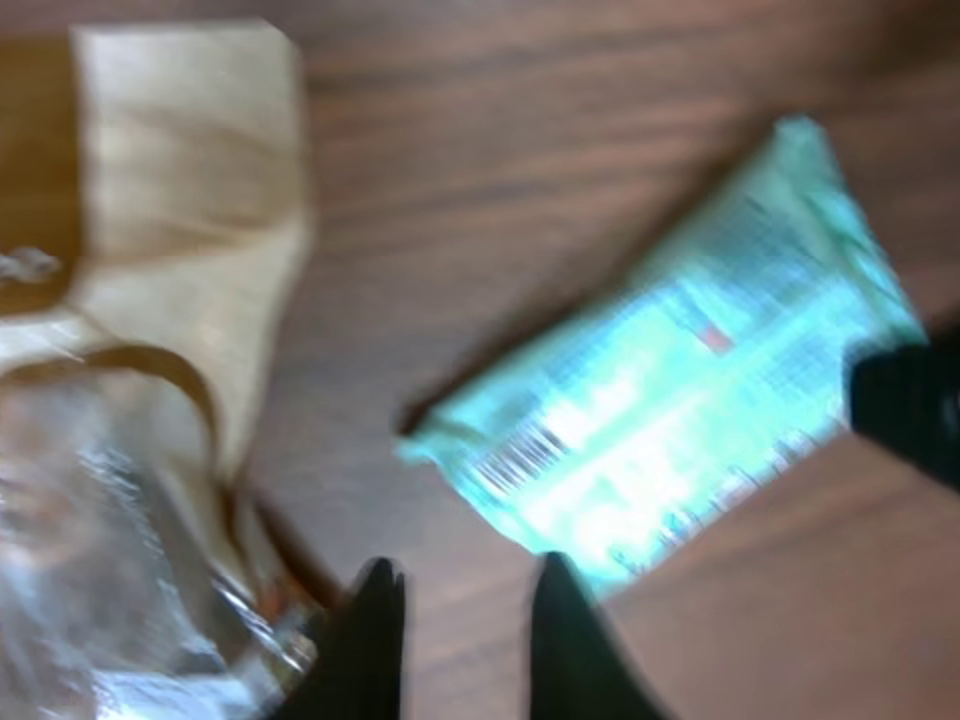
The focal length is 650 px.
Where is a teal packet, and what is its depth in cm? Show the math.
Location: (605, 441)
Opposite edges: (500, 531), (866, 227)
Apparent size = √((866 − 500)² + (531 − 227)²) = 476 px
Real size ≈ 12.2 cm
Depth = focal length × real size ÷ apparent size = 650 × 12.2 ÷ 476 = 16.7 cm
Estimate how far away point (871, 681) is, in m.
0.263
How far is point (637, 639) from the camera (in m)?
0.236
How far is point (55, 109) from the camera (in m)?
0.135
